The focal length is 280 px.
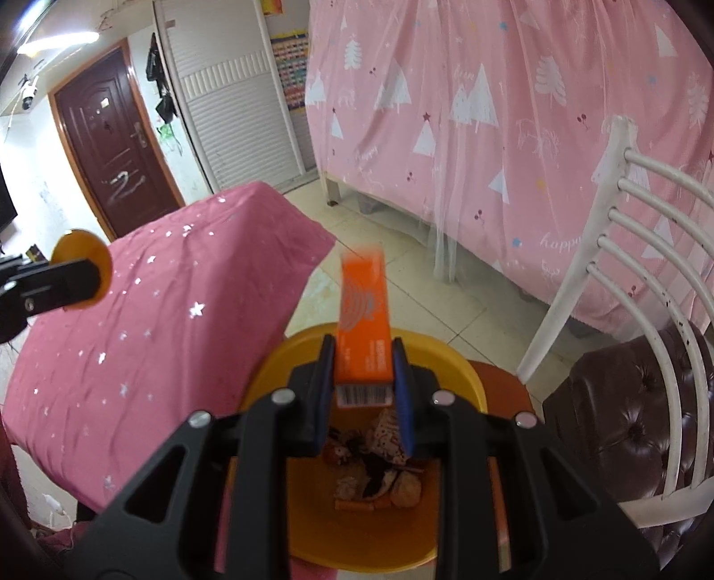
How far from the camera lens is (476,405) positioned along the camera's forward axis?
0.202 meters

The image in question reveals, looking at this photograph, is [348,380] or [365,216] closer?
[348,380]

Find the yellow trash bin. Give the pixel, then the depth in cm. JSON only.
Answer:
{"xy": [451, 357], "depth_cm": 23.7}

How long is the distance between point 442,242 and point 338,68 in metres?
1.009

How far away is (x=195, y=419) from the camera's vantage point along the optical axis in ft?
0.202

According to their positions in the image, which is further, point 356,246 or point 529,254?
point 356,246

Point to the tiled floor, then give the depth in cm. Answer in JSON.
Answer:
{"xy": [402, 277], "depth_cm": 122.6}

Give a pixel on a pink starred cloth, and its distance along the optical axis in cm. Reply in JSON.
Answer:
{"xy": [156, 286], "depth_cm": 20.5}

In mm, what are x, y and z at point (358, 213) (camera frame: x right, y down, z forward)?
(-23, -428, 1687)

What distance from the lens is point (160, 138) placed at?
1.684 m

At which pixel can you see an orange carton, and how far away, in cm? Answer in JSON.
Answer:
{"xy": [364, 321], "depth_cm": 11.5}

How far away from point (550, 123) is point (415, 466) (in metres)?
0.894

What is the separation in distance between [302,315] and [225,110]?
158.1cm

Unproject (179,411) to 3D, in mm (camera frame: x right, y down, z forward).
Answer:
(-102, 72, 115)

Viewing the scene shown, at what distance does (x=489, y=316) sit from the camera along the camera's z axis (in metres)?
0.991

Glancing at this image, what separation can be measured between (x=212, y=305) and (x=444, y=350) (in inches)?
7.94

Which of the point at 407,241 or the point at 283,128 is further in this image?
the point at 283,128

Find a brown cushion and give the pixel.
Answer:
(625,402)

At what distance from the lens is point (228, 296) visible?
0.639 feet

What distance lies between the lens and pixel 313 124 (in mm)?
1432

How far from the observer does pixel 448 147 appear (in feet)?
2.823

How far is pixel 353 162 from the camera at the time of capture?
131.8 centimetres
